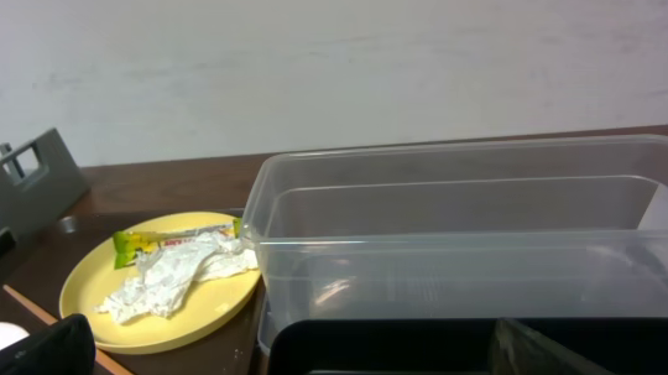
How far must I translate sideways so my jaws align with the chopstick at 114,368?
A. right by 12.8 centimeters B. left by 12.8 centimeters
B
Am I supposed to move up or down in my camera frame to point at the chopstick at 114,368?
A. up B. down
B
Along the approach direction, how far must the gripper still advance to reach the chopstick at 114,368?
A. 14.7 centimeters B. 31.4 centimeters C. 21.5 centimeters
A
